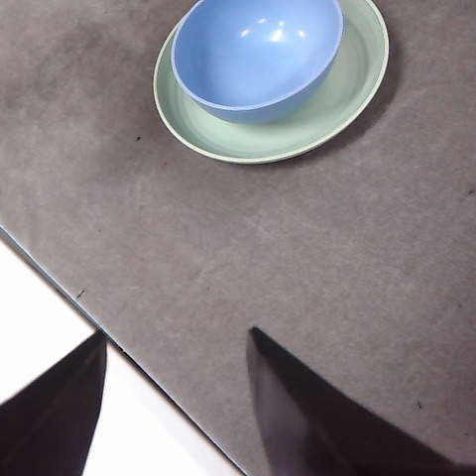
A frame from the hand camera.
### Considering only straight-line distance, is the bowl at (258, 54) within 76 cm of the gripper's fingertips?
Yep.

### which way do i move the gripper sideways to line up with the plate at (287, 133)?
Right.

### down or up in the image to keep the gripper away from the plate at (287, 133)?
Down.

